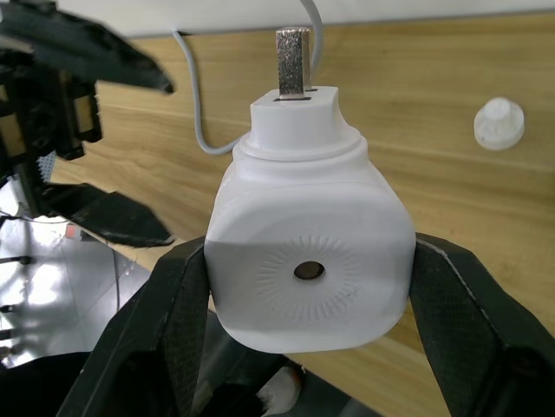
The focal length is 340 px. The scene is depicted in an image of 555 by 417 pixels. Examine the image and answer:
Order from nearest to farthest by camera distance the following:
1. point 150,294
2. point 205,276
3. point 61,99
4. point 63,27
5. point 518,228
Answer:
point 150,294 < point 205,276 < point 63,27 < point 61,99 < point 518,228

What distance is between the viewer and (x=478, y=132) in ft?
0.700

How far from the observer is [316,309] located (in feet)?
0.313

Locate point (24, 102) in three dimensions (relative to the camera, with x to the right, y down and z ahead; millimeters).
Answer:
(-118, -50, 155)

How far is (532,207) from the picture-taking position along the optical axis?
0.655 feet

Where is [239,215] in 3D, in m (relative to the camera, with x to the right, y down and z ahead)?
(-0.009, 0.002, 0.082)

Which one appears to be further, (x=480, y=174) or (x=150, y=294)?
(x=480, y=174)

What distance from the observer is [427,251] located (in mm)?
85

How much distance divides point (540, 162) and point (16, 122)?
28.5cm

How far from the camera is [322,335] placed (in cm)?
9.8

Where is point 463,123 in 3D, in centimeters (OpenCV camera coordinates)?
(12.7, -5.8, 22.8)

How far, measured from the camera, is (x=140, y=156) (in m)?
0.438

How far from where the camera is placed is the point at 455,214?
0.732 feet

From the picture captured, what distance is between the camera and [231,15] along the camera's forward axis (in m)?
0.346

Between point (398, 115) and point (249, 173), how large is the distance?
0.205 meters

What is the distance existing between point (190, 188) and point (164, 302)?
0.322 meters

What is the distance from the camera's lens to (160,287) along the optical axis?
69mm

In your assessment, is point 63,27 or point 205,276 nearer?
point 205,276

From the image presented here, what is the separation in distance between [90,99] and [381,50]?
0.718 ft

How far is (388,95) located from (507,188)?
11.0 centimetres

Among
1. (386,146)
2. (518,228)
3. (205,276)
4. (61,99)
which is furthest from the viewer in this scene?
(386,146)

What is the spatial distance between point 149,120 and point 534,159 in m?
0.406
